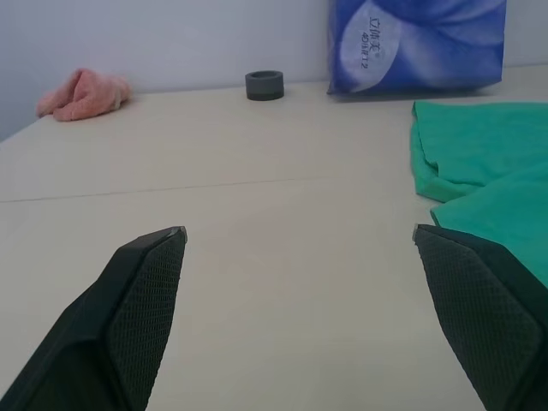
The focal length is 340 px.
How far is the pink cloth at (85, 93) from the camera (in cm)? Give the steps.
True size: about 15.5 cm
Edge pixels: (37, 105), (126, 83)
Apparent size = sqrt((126 - 37)^2 + (105 - 83)^2) = 92 px
Depth = focal length * true size / apparent size = 340 * 15.5 / 92 = 57.3 cm
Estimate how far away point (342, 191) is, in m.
0.290
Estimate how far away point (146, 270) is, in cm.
7.3
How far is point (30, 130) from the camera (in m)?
0.505
